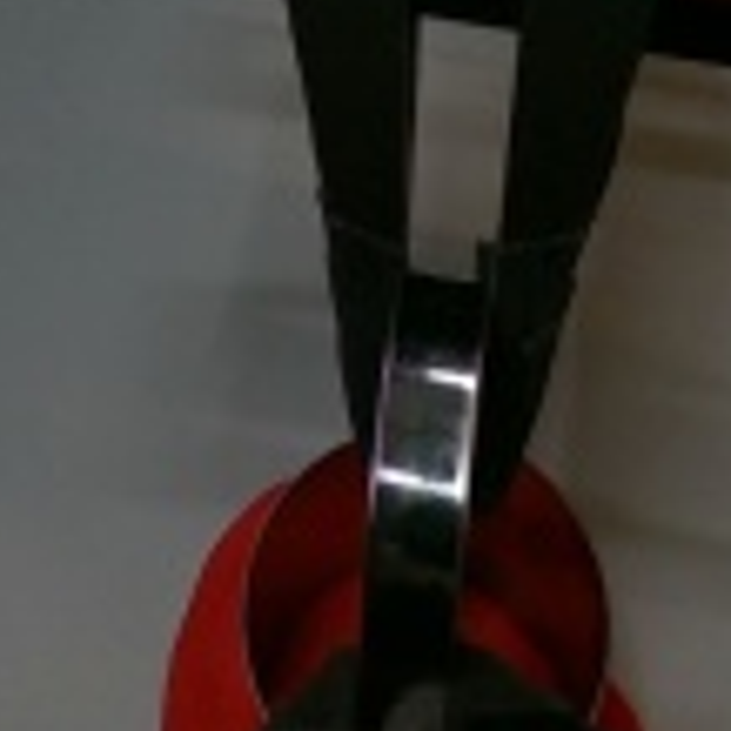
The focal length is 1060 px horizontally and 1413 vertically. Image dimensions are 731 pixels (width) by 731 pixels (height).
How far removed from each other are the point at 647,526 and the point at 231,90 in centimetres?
13.1

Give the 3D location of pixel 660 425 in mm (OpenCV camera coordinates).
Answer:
(63, 10, 224)

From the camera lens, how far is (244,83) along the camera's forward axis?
272 mm

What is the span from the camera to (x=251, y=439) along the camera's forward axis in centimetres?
21.7

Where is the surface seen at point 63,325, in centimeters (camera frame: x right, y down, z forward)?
(-6.5, -0.6, 22.9)

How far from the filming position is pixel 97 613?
0.636ft

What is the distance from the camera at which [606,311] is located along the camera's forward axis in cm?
23.9

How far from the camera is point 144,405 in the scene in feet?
0.720

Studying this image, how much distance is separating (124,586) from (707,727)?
4.36 inches

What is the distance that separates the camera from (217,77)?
10.73 inches

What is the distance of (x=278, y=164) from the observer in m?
0.258

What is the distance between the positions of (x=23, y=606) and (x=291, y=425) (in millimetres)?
60

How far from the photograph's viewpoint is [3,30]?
27.7 cm

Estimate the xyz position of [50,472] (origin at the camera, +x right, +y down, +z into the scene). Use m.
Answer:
(-0.063, 0.016, 0.209)

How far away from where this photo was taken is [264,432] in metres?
0.218
